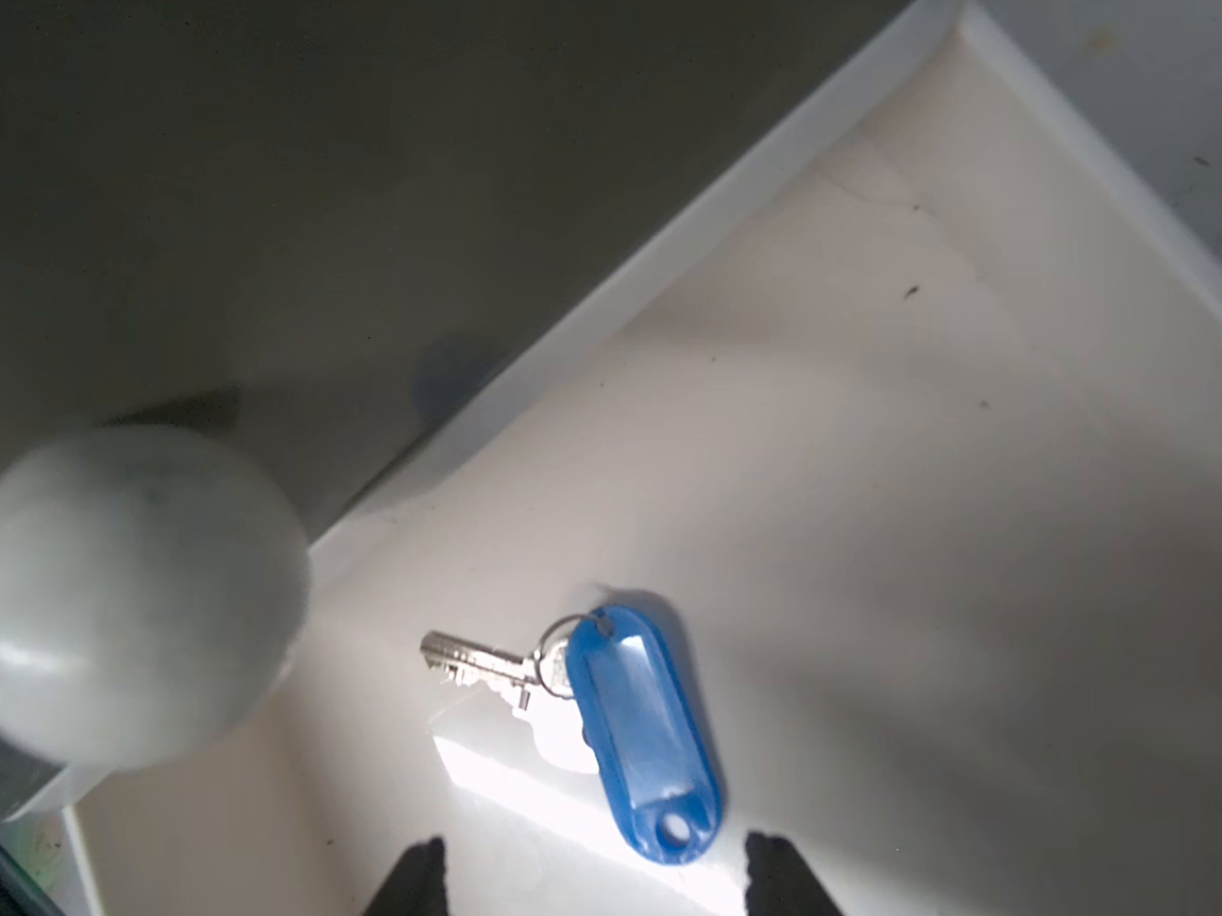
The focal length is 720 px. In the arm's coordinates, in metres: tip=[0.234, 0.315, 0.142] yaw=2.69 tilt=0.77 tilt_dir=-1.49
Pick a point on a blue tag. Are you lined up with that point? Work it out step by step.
Blue tag: pixel (642, 732)
Where the gripper would land, going straight down: (696, 785)
Offset right in the image ≈ -0.010 m
Offset up in the image ≈ 0.009 m
Image right, in the arm's axes = (cos(yaw), sin(yaw)) = (cos(2.69), sin(2.69)) = (-0.900, 0.436)
Image up, in the arm's axes = (-sin(yaw), cos(yaw)) = (-0.436, -0.900)
Move = offset right × image right + offset up × image up = -0.010 × (-0.900, 0.436) + 0.009 × (-0.436, -0.900) = (0.005, -0.012) m
Goal = tip + move = (0.234, 0.315) + (0.005, -0.012) = (0.239, 0.303) m
Length of the move = √(0.005² + (-0.012)²) = 0.013 m
Lined up (within 0.02 m)? 0.013 < 0.02, so yes
